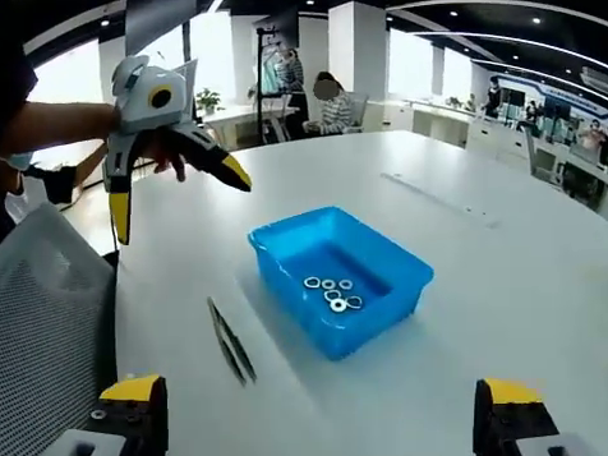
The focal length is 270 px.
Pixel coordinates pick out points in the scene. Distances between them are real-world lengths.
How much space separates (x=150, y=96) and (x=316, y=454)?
0.34m

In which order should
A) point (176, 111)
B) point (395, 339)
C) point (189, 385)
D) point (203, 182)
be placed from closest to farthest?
point (189, 385) < point (395, 339) < point (176, 111) < point (203, 182)

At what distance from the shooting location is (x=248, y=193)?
538mm

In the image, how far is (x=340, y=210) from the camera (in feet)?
1.10

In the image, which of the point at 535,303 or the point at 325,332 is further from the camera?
the point at 535,303

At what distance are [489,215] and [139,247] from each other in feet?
2.09

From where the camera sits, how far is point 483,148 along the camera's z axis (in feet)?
6.88

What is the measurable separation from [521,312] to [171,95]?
1.505 ft

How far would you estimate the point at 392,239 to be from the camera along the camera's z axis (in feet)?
1.22

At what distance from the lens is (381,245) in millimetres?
282

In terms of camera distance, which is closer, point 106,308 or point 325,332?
point 325,332

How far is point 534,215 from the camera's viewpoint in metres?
0.44

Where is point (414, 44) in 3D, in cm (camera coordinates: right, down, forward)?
(207.3, -378.9, 416.9)

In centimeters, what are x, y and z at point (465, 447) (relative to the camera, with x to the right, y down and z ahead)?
(11.7, 15.8, 12.1)

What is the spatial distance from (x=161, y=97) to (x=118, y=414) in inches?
10.79

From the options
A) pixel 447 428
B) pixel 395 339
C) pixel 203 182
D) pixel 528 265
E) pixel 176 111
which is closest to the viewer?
pixel 447 428

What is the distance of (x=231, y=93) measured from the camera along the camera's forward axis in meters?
3.63

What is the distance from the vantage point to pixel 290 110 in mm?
2359

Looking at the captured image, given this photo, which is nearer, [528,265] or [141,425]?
[141,425]

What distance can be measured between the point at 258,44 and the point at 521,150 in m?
2.34

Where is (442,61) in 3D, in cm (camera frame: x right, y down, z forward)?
(287.1, -375.5, 451.5)

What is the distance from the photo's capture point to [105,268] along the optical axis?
0.32 m

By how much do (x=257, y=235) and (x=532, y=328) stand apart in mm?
334
